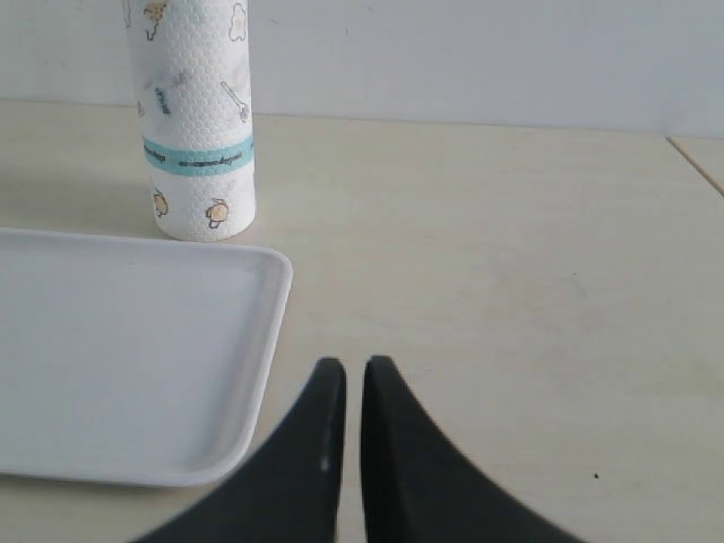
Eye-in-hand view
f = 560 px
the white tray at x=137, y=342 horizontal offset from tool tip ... Left by 14 cm
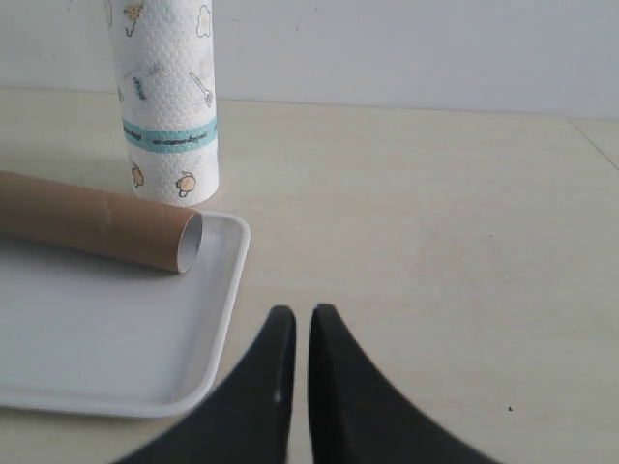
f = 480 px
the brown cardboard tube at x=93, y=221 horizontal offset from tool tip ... Left by 16 cm
